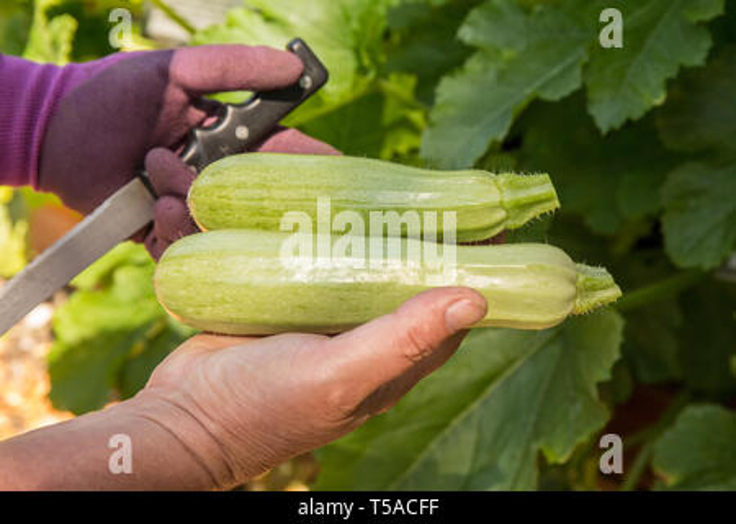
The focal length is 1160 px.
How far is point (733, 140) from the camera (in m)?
0.59
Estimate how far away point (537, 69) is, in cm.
57.8
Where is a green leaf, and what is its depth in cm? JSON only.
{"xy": [488, 411], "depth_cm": 61.2}
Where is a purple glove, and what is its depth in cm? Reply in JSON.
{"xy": [152, 121], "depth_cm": 52.3}
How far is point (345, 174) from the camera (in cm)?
45.1
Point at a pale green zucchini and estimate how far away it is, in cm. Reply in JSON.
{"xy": [355, 292], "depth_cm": 42.3}
